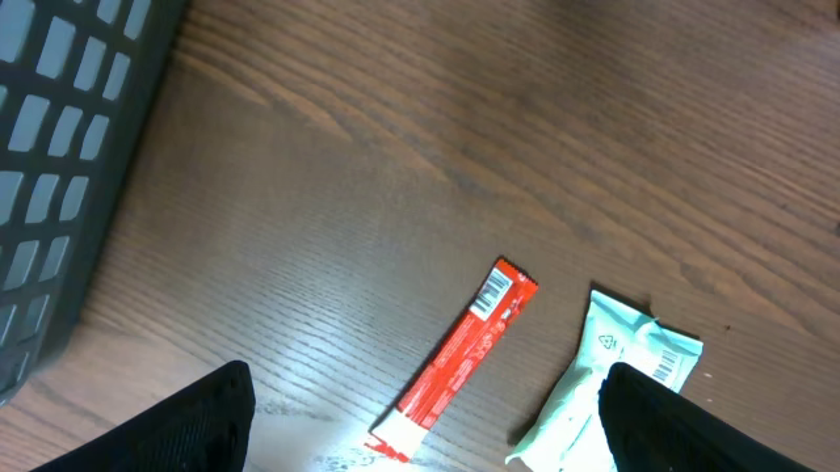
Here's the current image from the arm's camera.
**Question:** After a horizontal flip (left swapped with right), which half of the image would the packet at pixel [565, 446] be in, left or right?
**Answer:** Left

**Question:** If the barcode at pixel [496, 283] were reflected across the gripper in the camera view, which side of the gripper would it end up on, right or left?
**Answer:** Left

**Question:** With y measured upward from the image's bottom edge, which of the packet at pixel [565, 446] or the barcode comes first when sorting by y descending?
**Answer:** The barcode

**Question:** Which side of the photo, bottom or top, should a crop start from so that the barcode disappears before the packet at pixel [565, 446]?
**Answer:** Top

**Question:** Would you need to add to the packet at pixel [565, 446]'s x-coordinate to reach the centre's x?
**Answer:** No

